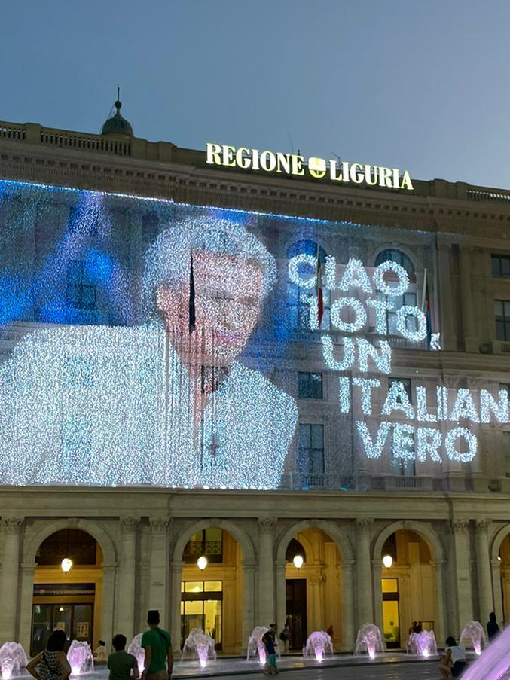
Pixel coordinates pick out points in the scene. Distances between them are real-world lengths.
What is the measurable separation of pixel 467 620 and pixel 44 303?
74.7 ft

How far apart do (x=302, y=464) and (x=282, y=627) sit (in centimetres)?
706

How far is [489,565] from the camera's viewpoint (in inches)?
1540

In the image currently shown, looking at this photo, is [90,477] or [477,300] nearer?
[90,477]

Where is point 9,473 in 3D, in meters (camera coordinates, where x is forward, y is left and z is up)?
(34.94, 9.55, -5.23)

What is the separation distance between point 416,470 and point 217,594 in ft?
37.8

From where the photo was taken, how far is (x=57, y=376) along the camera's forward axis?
118 ft

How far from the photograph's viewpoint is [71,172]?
3848cm

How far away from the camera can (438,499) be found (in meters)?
39.1

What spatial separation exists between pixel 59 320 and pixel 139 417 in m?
5.13

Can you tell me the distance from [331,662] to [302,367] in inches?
520

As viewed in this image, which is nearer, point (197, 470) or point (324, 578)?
point (197, 470)

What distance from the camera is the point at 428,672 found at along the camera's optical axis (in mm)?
24710

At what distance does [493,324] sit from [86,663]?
24483mm

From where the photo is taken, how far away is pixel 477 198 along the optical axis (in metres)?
44.4

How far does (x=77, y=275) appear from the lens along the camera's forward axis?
1491 inches

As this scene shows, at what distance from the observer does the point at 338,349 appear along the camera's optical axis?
131 feet

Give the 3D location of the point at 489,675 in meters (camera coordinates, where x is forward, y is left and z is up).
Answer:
(15.70, -4.33, -6.22)

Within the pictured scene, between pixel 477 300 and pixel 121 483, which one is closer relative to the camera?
pixel 121 483

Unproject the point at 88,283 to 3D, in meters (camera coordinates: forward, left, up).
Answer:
(37.85, 6.92, 2.32)

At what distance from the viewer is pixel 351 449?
3907cm
